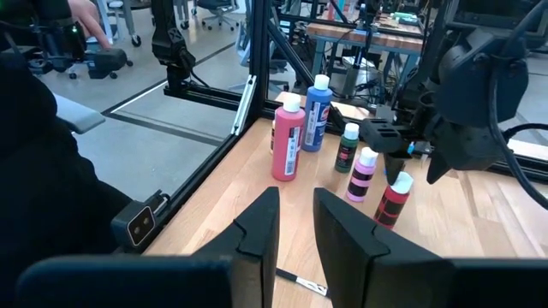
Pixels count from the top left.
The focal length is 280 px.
I'd like to know the distance between the cap at x=402, y=185 and the pink bottle at x=289, y=114. [metres] Return JSON.
Answer:
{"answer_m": 0.203}
Estimate the pink bottle at x=289, y=114's real width, not how big it looks in the image. [metres] Return JSON.
Answer:
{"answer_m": 0.046}
Tell me the distance from the camera to the cap at x=402, y=185. [metres] Return JSON.
Answer:
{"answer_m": 0.401}
